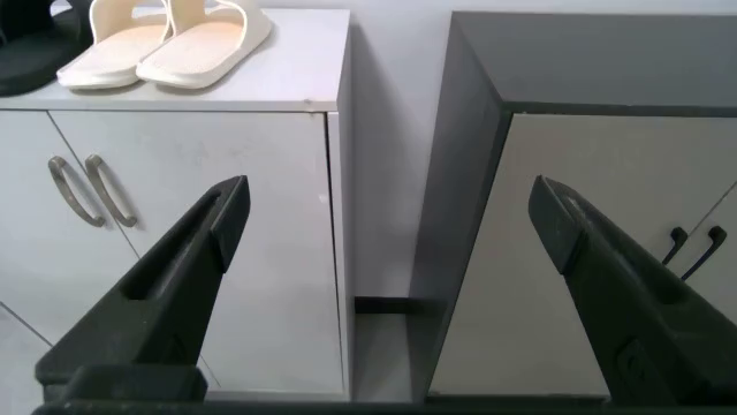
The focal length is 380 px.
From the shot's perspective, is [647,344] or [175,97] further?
[175,97]

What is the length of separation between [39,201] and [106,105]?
226mm

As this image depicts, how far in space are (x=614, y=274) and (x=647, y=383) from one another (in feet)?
0.073

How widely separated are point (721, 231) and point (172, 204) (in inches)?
28.13

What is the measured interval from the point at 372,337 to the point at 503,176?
75.2cm

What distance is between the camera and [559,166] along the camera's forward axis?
0.417m

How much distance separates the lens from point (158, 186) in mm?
480

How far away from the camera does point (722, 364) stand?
62 millimetres

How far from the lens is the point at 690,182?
1.407 ft

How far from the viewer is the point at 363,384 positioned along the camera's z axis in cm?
98.4

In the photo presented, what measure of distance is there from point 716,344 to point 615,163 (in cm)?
41.4

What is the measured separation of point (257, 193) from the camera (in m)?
0.486

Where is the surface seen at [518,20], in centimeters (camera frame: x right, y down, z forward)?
(22.7, -27.4, 55.1)

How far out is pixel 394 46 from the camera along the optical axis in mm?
619

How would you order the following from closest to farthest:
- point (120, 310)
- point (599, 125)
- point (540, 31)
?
point (120, 310) < point (599, 125) < point (540, 31)

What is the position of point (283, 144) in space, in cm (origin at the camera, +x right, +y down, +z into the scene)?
(-9.4, -7.0, 43.2)

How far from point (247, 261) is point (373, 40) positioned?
41.0 cm

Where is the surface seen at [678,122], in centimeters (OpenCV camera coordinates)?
(32.0, -8.5, 37.9)

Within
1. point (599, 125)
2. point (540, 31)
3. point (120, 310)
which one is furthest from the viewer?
point (540, 31)

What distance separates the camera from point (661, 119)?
377mm

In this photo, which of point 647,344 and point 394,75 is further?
point 394,75

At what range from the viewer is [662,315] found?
71mm
